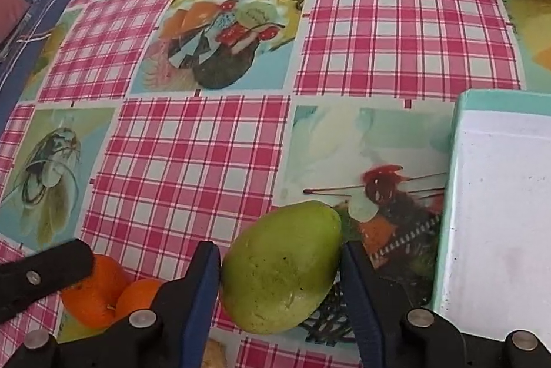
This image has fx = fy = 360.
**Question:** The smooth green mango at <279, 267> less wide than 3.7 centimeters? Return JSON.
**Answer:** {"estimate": false}

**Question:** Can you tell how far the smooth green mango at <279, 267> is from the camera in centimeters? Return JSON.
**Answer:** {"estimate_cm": 10.8}

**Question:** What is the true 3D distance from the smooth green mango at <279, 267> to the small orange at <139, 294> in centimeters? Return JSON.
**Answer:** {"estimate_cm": 7.3}

